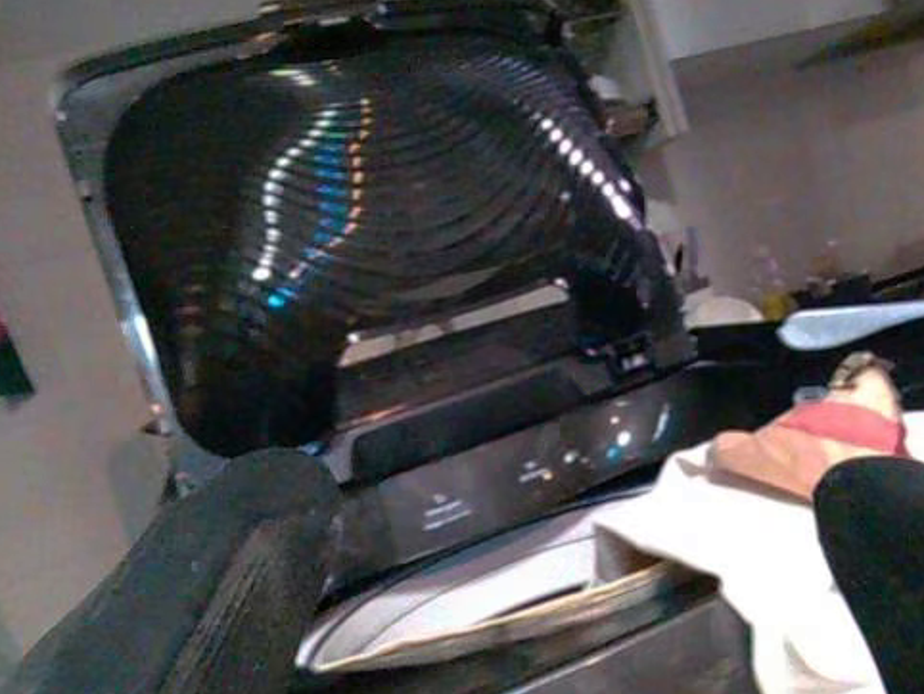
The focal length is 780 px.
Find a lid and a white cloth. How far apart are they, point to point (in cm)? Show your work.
Lid: at (328, 179), depth ≈ 64.6 cm
White cloth: at (702, 520), depth ≈ 35.5 cm
Gap across the image ≈ 34.8 cm
Depth gap = 64.6 − 35.5 = 29.1 cm
Straight-line distance = √(gap across the image² + depth gap²) = √(34.8² + 29.1²) = 45.4 cm
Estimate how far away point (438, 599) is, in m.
0.78
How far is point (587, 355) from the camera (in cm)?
76.3
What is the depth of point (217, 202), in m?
0.63
